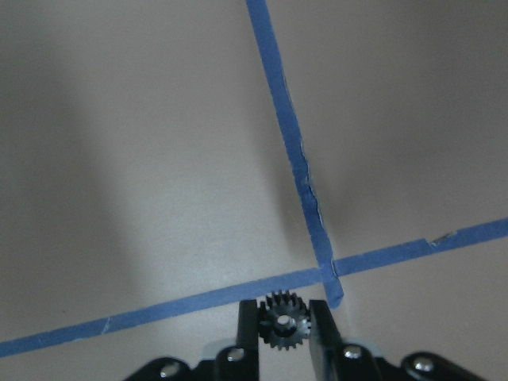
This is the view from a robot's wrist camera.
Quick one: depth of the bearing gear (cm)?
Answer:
14.4 cm
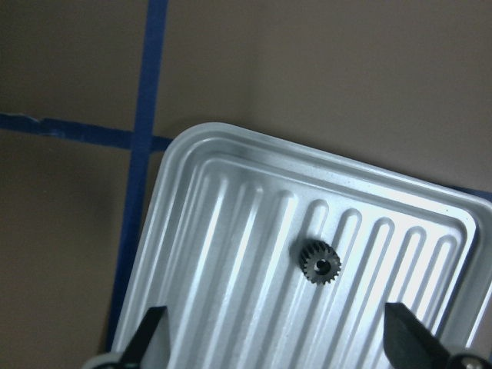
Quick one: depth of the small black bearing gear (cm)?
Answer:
19.8 cm
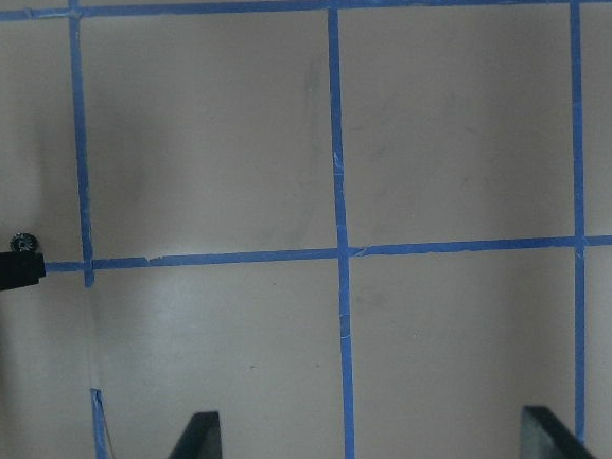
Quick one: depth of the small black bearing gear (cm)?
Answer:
47.0 cm
